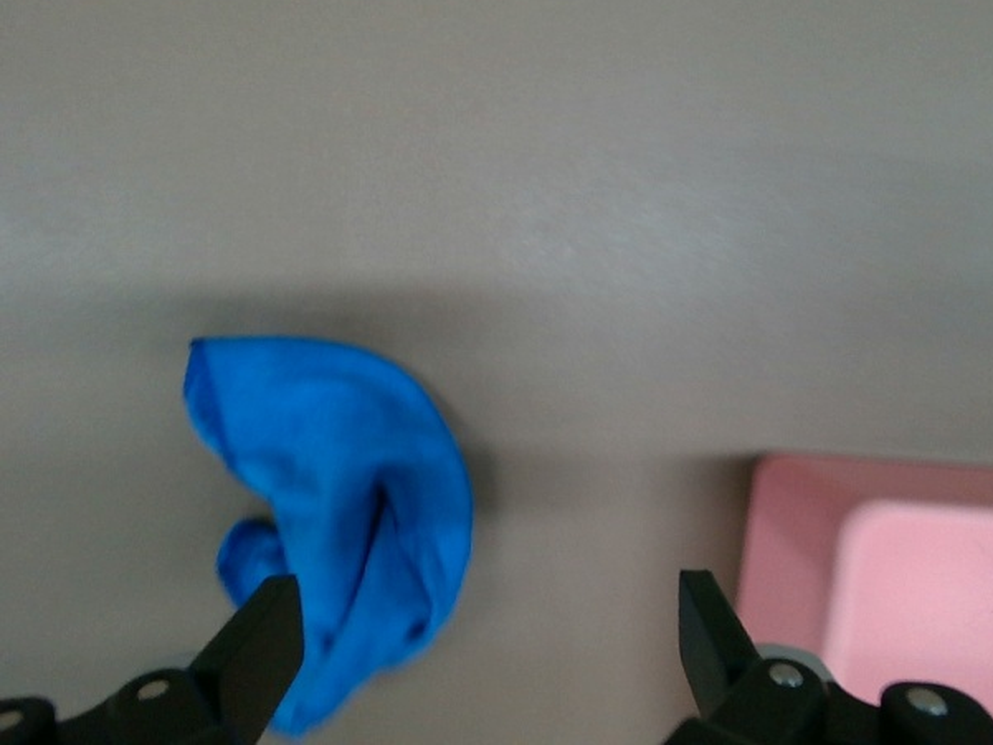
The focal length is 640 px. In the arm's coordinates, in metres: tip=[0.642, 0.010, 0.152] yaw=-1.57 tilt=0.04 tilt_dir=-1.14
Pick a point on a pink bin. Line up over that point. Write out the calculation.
Pink bin: at (912, 572)
Going straight down, the gripper lands at: (497, 441)
Error right in the image: about 0.188 m
Error up in the image: about -0.055 m
Image right, in the arm's axes = (cos(yaw), sin(yaw)) = (cos(-1.57), sin(-1.57)) = (0.001, -1.000)
Image up, in the arm's axes = (-sin(yaw), cos(yaw)) = (1.000, 0.001)
Move = error right * image right + error up * image up = 0.188 * (0.001, -1.000) + (-0.055) * (1.000, 0.001) = (-0.055, -0.188) m
Target = tip + move = (0.642, 0.010) + (-0.055, -0.188) = (0.587, -0.178) m
Distance to move = sqrt((-0.055)^2 + (-0.188)^2) = 0.196 m
Lined up already (within 0.02 m)? 0.196 >= 0.02, so no
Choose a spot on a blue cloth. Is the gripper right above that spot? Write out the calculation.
Blue cloth: at (318, 423)
Going straight down, the gripper lands at: (497, 441)
Error right in the image: about -0.081 m
Error up in the image: about 0.014 m
Image right, in the arm's axes = (cos(yaw), sin(yaw)) = (cos(-1.57), sin(-1.57)) = (0.001, -1.000)
Image up, in the arm's axes = (-sin(yaw), cos(yaw)) = (1.000, 0.001)
Move = error right * image right + error up * image up = -0.081 * (0.001, -1.000) + 0.014 * (1.000, 0.001) = (0.014, 0.081) m
Target = tip + move = (0.642, 0.010) + (0.014, 0.081) = (0.656, 0.091) m
Distance to move = sqrt(0.014^2 + 0.081^2) = 0.082 m
Lined up (within 0.02 m)? 0.082 >= 0.02, so no
